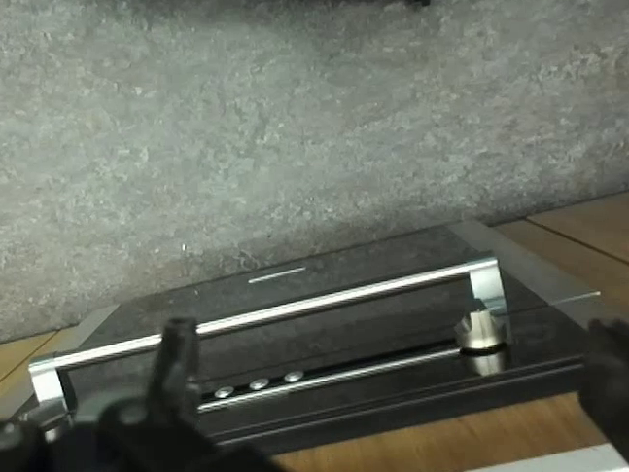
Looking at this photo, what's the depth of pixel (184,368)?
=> 0.131 m
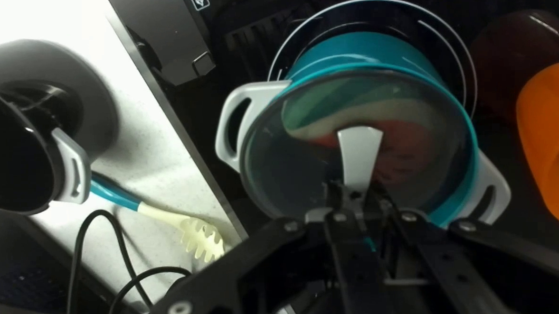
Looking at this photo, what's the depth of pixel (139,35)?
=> 0.251 m
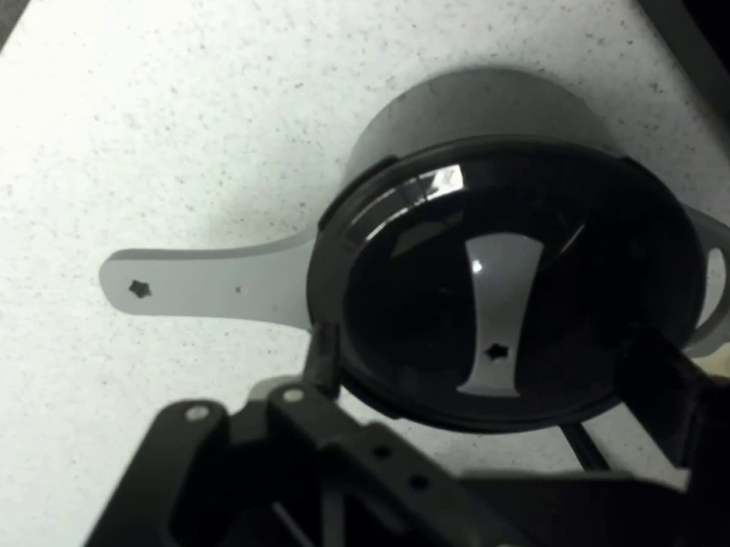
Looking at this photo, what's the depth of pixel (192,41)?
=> 0.212 m
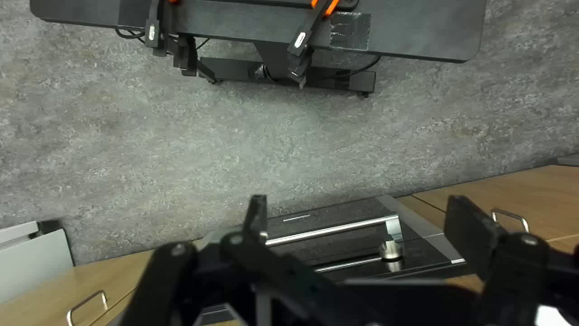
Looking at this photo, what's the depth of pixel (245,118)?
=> 1.259 m
